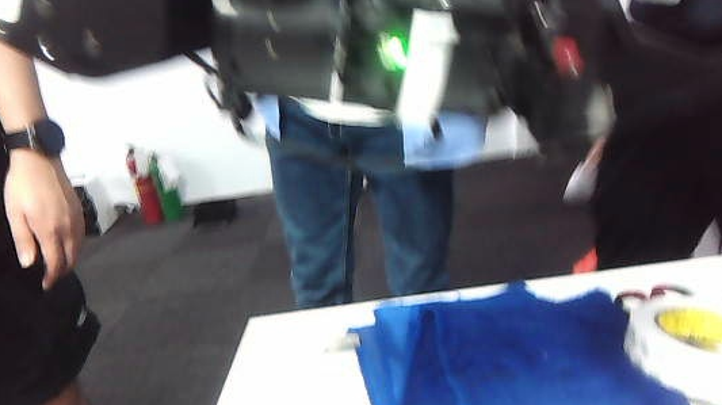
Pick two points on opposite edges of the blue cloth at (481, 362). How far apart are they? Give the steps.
True span ≈ 19.7 cm
Edge pixels: (363, 373), (623, 349)
Span in pixels = √((623 - 363)² + (373 - 349)²) = 261 px
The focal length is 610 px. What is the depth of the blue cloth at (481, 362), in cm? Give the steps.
Distance from the camera = focal length × true span / span in pixels = 610 × 19.7 / 261 = 46.0 cm
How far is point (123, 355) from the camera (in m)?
1.827
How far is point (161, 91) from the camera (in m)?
2.997
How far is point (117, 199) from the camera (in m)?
3.271
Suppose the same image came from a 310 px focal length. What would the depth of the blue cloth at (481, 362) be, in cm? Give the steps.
Distance from the camera = focal length × true span / span in pixels = 310 × 19.7 / 261 = 23.4 cm
